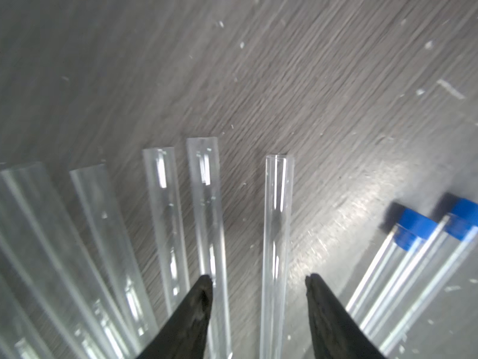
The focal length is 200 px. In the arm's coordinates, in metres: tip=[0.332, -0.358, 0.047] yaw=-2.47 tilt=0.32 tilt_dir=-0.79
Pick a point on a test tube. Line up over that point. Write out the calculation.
Test tube: pixel (279, 162)
Where the gripper would land: (254, 252)
Error right in the picture ≈ 0.015 m
Error up in the picture ≈ 0.054 m
Picture right, in the arm's axes = (cos(yaw), sin(yaw)) = (cos(-2.47), sin(-2.47)) = (-0.783, -0.622)
Picture up, in the arm's axes = (-sin(yaw), cos(yaw)) = (0.622, -0.783)
Move = error right * picture right + error up * picture up = 0.015 * (-0.783, -0.622) + 0.054 * (0.622, -0.783) = (0.022, -0.052) m
Goal = tip + move = (0.332, -0.358) + (0.022, -0.052) = (0.354, -0.410) m
Distance to move = sqrt(0.022^2 + (-0.052)^2) = 0.056 m
Lined up before the move (within 0.02 m)? 0.056 >= 0.02, so no
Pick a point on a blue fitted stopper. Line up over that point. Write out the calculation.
Blue fitted stopper: pixel (416, 226)
Where the gripper would land: (254, 252)
Error right in the picture ≈ 0.088 m
Error up in the picture ≈ 0.022 m
Picture right, in the arm's axes = (cos(yaw), sin(yaw)) = (cos(-2.47), sin(-2.47)) = (-0.783, -0.622)
Picture up, in the arm's axes = (-sin(yaw), cos(yaw)) = (0.622, -0.783)
Move = error right * picture right + error up * picture up = 0.088 * (-0.783, -0.622) + 0.022 * (0.622, -0.783) = (-0.055, -0.072) m
Goal = tip + move = (0.332, -0.358) + (-0.055, -0.072) = (0.277, -0.430) m
Distance to move = sqrt((-0.055)^2 + (-0.072)^2) = 0.091 m
Lined up before the move (within 0.02 m)? 0.091 >= 0.02, so no
